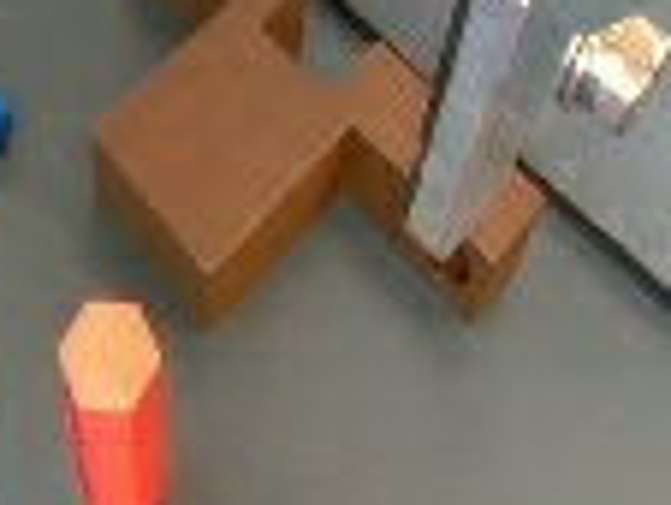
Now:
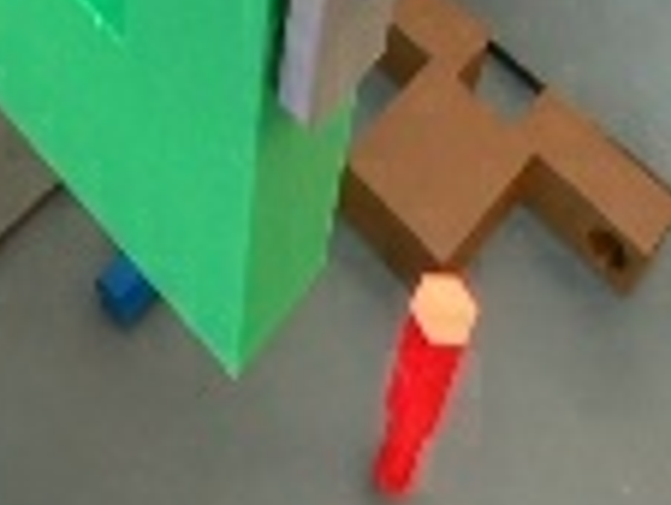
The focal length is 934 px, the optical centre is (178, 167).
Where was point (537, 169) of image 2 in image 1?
[356, 147]
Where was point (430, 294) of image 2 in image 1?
[94, 338]
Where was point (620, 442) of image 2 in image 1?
out of view
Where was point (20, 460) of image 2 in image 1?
out of view
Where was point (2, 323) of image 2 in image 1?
out of view
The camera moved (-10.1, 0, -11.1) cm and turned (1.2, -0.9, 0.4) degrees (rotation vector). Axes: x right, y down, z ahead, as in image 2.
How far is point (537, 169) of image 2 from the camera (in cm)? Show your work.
In image 1: (356, 147)
Lens distortion: small
With the camera's turn undone = (356, 147) rotated by (-1.2, 0.9, -0.4) degrees = (371, 165)
Parallax in x = 371 - 537 = -166 px
Pixels from centre = 371 - 178 = 193 px
Depth = (focal length · move right - pixels from centre · move ahead) / parallax = (934 · (-10.1) - 193 · (-11.1)) / (-166) = (-9433.4 - (-2142.3)) / (-166) = -7291.1 / (-166) = 43.9 cm
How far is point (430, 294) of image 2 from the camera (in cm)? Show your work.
In image 1: (94, 338)
Lens distortion: small, but non-square pixels can throw off triangulation
Depth ≈ 31.6 cm
